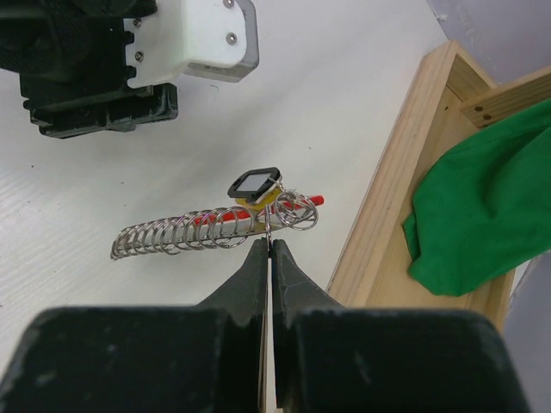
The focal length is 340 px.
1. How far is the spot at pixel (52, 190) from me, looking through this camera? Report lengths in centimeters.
It's 27.6 cm away.
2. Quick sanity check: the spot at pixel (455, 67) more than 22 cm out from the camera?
yes
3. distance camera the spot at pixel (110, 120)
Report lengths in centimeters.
Its depth is about 21.7 cm.
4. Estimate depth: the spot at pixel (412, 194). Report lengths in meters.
Roughly 0.444 m from the viewpoint.
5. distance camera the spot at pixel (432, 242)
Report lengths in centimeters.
The spot at pixel (432, 242) sits about 42.8 cm away.
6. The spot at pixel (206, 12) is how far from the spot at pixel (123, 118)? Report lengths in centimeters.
Looks like 8.8 cm.
